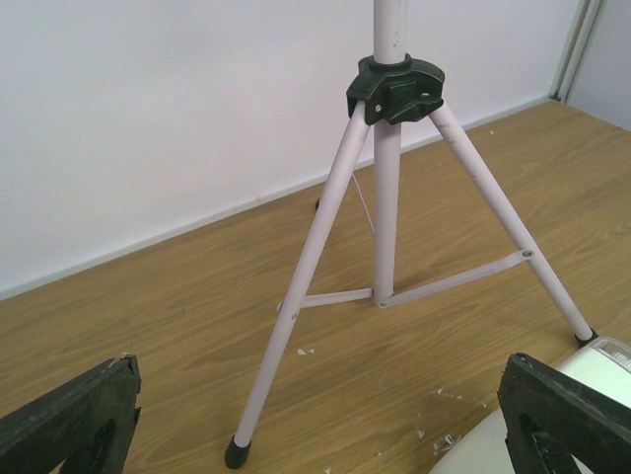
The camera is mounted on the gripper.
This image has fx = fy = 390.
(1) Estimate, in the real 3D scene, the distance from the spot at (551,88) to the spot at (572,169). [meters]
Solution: 0.278 meters.
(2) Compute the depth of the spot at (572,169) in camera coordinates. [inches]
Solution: 22.6 inches.
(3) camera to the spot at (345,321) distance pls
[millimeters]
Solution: 427 millimeters.
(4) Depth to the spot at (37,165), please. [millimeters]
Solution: 447 millimeters.
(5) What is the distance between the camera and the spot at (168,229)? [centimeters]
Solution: 57.3 centimeters.
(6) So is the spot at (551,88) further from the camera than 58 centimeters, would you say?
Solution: Yes.
